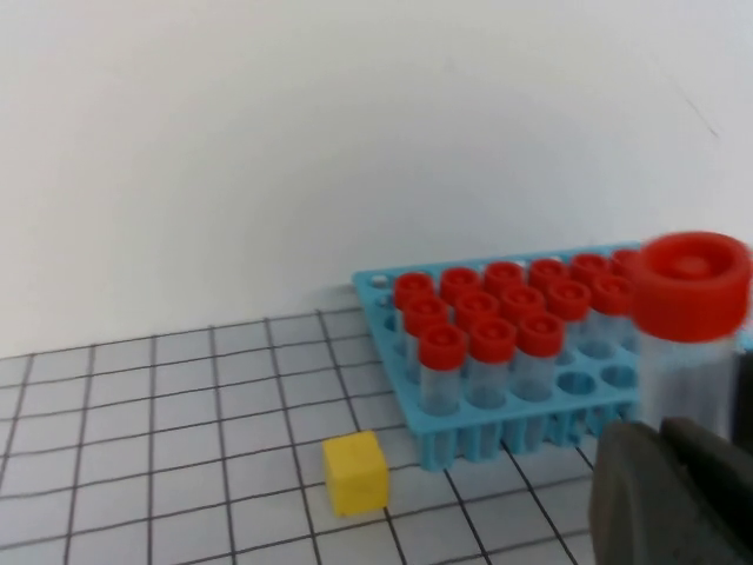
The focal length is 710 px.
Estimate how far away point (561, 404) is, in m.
0.491
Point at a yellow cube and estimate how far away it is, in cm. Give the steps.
Pixel: (355, 472)
Endpoints: (348, 435), (364, 513)
Apparent size = sqrt((364 - 348)^2 + (513 - 435)^2) = 80 px
True size ≈ 5.2 cm
Distance = focal length * true size / apparent size = 710 * 5.2 / 80 = 46.1 cm
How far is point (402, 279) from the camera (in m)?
0.496
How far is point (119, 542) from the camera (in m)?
0.460
